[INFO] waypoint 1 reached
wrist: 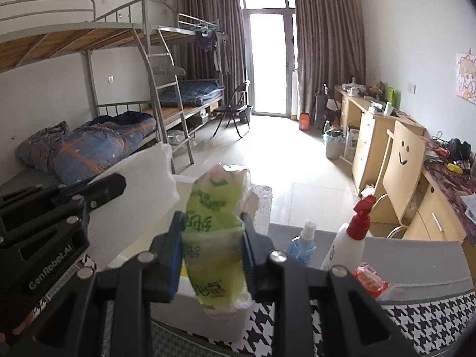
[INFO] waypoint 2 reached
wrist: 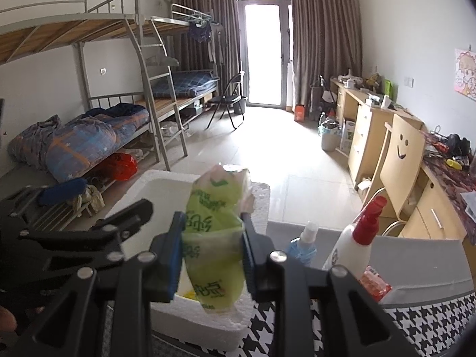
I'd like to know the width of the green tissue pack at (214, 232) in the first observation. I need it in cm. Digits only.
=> 2.9
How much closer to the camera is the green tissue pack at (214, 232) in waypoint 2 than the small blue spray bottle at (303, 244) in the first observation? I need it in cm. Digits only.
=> 16.3
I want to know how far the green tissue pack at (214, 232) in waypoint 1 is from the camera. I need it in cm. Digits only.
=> 9.7
